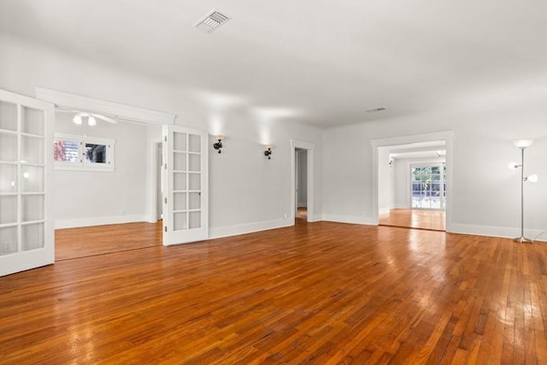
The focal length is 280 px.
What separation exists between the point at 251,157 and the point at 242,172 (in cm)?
47

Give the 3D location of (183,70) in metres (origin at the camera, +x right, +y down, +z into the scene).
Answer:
(-1.37, -1.70, 4.21)

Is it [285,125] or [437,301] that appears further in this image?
[285,125]

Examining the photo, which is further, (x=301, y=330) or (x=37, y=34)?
(x=37, y=34)

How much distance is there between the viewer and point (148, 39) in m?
3.36

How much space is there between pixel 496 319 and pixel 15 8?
5.32m

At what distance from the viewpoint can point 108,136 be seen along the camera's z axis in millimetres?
7714

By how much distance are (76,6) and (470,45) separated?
4483 millimetres

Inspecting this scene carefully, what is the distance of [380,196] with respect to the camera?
10.4m

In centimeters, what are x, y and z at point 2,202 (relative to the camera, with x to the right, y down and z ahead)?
(-324, 24, 329)

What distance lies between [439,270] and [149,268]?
3.71 metres

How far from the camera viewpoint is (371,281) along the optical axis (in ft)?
10.1

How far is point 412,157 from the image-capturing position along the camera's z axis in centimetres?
1306

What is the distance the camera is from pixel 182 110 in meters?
5.27

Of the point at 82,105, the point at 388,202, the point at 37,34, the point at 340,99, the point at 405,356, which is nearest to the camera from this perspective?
the point at 405,356

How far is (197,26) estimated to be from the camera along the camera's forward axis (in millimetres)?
3053

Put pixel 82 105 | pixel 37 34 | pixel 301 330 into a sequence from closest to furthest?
pixel 301 330, pixel 37 34, pixel 82 105

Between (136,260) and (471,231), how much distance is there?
22.0 ft

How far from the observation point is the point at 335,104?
6009mm

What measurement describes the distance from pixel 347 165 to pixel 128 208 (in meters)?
6.53

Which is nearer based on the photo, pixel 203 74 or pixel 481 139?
pixel 203 74

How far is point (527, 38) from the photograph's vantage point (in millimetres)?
3342

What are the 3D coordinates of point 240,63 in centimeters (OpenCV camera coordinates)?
(-47, -169, 397)
